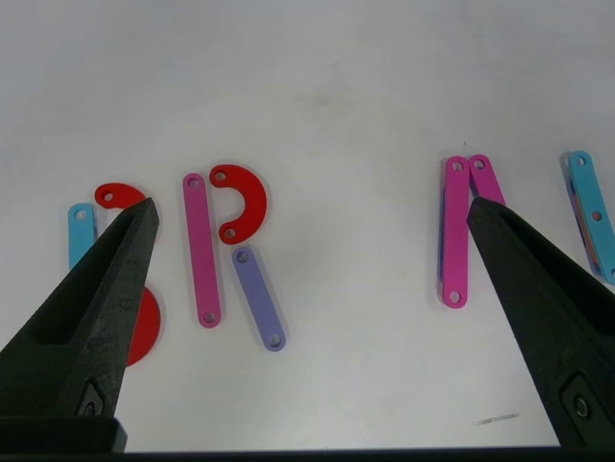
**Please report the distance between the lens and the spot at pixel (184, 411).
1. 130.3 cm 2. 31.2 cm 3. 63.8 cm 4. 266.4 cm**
2

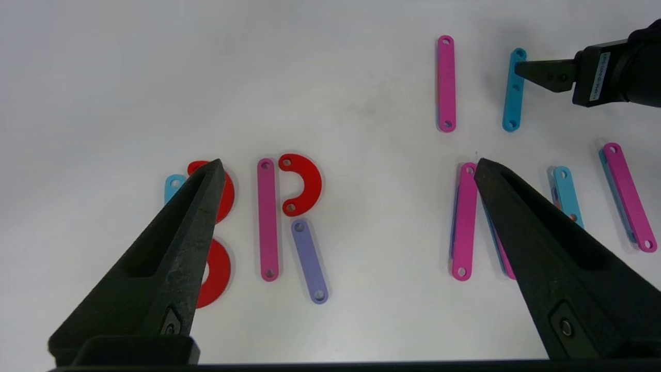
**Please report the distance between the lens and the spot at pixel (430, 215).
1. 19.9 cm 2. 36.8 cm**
2

